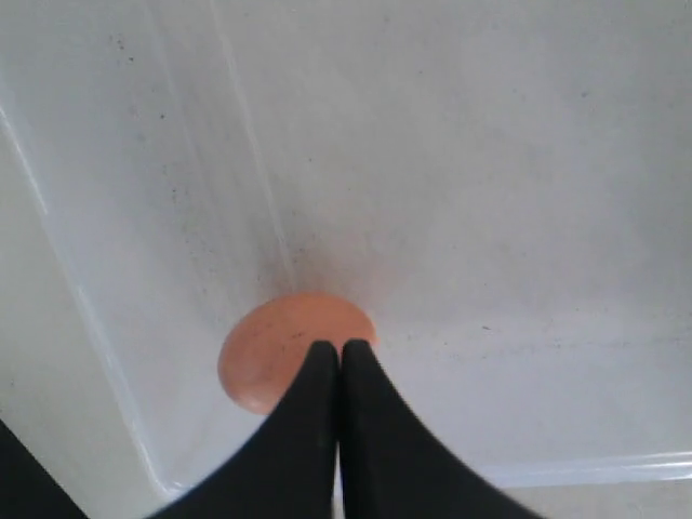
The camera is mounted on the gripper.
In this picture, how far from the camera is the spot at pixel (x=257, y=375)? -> Somewhere near 16.6 cm.
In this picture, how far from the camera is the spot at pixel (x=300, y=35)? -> Somewhere near 17.7 cm.
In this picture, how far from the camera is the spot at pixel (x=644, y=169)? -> Somewhere near 17.5 cm.
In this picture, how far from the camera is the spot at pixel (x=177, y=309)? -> Somewhere near 21.6 cm.
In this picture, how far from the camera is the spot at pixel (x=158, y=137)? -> Somewhere near 19.5 cm.
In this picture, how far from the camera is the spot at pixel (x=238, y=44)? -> Somewhere near 18.1 cm.
